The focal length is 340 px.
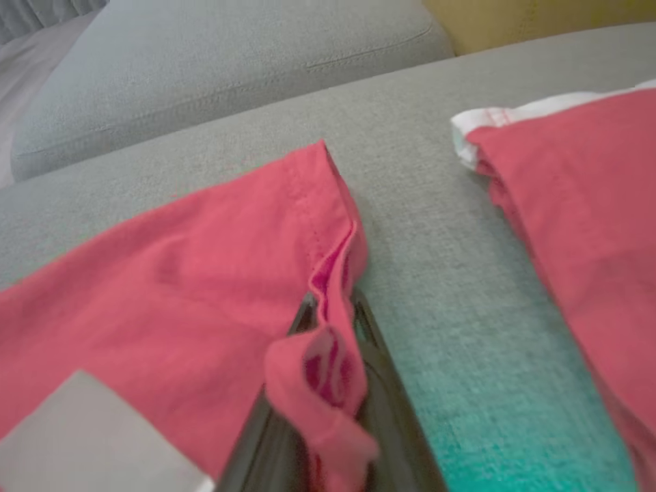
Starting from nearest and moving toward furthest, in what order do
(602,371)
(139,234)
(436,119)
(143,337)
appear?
(602,371) → (143,337) → (139,234) → (436,119)

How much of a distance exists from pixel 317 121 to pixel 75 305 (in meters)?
0.151

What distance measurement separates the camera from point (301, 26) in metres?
0.391

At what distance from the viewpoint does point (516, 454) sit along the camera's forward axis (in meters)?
0.074

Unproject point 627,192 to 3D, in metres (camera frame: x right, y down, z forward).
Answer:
(0.077, -0.014, 0.086)

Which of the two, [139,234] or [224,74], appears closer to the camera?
[139,234]

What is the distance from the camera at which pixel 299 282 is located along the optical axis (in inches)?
4.15

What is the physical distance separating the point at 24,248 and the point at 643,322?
0.784 ft

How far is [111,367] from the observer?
0.317 ft

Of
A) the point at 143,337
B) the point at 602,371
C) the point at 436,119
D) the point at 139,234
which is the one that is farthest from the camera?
the point at 436,119

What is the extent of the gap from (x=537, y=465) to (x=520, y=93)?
7.22 inches

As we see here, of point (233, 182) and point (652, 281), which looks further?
point (233, 182)

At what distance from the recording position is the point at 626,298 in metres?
0.075

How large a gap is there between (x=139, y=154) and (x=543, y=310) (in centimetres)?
23.5

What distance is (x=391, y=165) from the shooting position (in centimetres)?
15.4

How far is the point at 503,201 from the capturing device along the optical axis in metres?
0.104

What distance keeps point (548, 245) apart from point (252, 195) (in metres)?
0.097

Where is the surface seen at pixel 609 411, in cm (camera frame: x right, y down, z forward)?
(6.7, 3.9, 7.5)

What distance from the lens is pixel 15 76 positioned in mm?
1875

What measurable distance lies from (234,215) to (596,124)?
4.77 inches

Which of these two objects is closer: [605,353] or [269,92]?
[605,353]

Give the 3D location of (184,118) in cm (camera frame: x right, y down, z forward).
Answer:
(-15.2, -13.4, 36.6)

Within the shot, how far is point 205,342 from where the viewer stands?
95 mm
